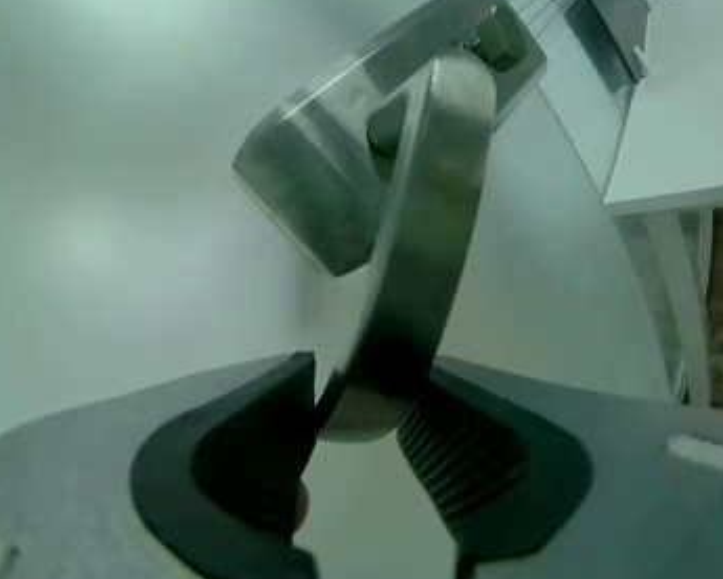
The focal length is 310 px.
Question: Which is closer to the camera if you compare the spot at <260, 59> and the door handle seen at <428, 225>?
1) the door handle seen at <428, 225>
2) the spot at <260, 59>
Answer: 1) the door handle seen at <428, 225>

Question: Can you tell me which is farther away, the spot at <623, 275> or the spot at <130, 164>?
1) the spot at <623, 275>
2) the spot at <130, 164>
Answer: 1) the spot at <623, 275>

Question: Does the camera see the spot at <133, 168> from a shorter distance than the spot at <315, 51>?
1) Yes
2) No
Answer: 1) Yes

